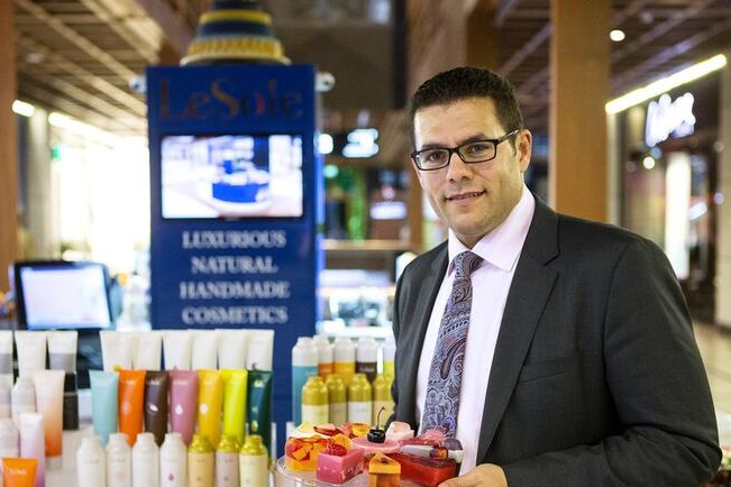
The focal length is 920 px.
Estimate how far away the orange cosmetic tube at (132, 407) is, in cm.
245.9
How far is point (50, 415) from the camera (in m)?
2.598
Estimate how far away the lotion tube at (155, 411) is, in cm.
245.5
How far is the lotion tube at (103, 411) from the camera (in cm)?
246.5
